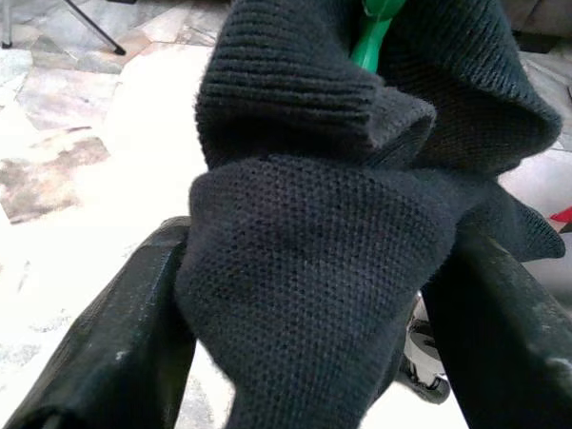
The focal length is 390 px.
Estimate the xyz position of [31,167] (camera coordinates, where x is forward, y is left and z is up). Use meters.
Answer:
(1.089, 0.720, 0.132)

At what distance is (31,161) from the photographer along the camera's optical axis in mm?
1101

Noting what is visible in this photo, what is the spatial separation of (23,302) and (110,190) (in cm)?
34.0

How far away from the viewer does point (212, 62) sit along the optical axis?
60mm

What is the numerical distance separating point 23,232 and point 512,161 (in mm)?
1151

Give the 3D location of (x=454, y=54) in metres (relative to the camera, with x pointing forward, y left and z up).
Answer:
(0.072, -0.032, 0.030)

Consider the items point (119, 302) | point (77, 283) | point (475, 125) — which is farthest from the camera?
point (77, 283)

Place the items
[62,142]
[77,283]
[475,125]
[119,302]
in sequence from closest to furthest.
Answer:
1. [119,302]
2. [475,125]
3. [77,283]
4. [62,142]

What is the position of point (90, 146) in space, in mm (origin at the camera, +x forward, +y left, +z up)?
(1133, 574, 202)

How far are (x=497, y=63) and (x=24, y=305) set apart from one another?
1066mm

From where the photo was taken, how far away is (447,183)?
7.6cm

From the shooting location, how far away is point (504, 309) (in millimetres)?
61

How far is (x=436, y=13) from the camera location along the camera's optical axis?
0.229ft

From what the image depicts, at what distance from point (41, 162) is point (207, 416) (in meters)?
0.837

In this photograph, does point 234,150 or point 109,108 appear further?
point 109,108

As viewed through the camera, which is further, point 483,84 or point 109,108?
point 109,108

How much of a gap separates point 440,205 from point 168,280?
46mm

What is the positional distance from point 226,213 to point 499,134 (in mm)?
62

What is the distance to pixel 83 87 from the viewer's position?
126.2cm

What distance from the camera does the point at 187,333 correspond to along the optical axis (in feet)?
0.234

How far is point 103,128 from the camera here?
3.828 feet

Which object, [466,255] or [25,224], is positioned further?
[25,224]

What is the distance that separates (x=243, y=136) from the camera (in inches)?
2.52
